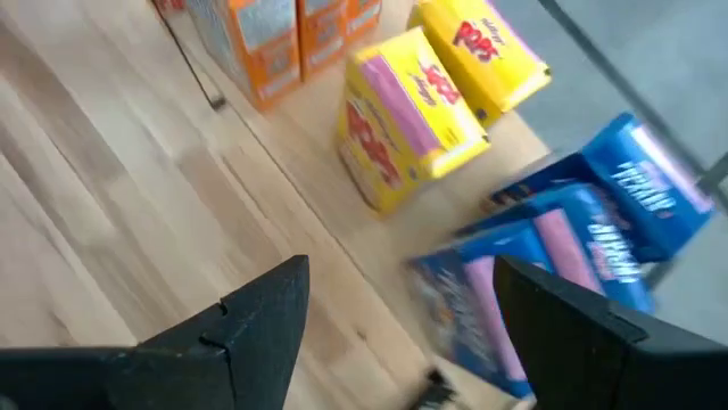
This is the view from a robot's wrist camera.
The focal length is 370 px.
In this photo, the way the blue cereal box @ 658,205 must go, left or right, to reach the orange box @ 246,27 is left.
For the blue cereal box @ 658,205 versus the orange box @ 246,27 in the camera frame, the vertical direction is down.
